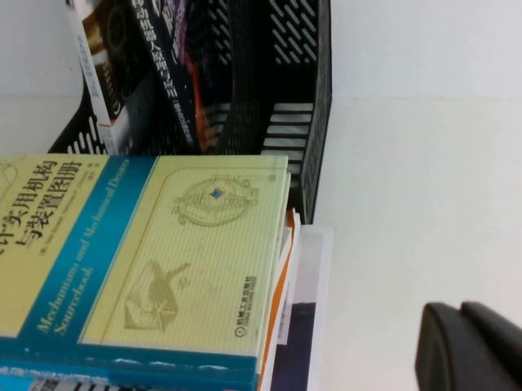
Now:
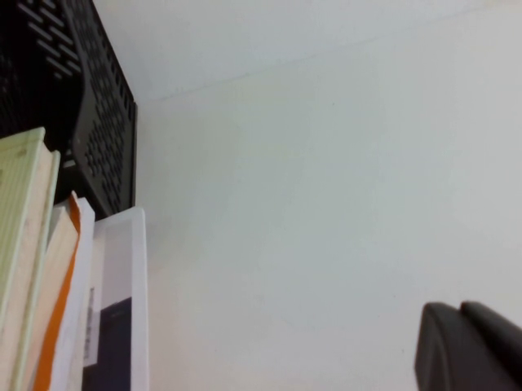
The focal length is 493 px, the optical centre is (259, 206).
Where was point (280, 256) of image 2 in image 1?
[429, 299]
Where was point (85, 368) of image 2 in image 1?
[278, 345]
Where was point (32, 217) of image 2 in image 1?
[276, 238]
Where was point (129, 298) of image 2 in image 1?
[314, 303]
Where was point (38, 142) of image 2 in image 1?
[284, 172]
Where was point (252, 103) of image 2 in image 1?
[438, 133]
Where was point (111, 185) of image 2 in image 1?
[309, 192]
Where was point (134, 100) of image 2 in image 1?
[331, 94]
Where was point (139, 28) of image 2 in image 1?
[360, 39]
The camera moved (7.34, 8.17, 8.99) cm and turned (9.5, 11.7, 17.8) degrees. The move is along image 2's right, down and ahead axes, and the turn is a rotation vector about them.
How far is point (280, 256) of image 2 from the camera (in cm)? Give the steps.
Same point in image 1: (429, 299)
Lens distortion: small
Without the rotation = (429, 299) rotated by (-9.5, -11.7, -17.8) degrees = (360, 337)
Disparity in y = 337 - 256 = 81 px
Pixels from centre = 337 - 206 = 131 px
Depth = (focal length × move down - pixels from centre × move ahead) / disparity = (493 × 8.17 - 131 × 8.99) / 81 = (4027.81 - 1177.69) / 81 = 2850.12 / 81 = 35.2 cm
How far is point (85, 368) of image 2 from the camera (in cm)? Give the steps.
Same point in image 1: (278, 345)
Lens distortion: small
Without the rotation = (278, 345) rotated by (-9.5, -11.7, -17.8) degrees = (234, 441)
Disparity in x = 234 - 85 = 149 px
Pixels from centre = 234 - 259 = -25 px
Depth = (focal length × move right - pixels from centre × move ahead) / disparity = (493 × 7.34 - (-25) × 8.99) / 149 = (3618.62 - (-224.75)) / 149 = 3843.37 / 149 = 25.8 cm
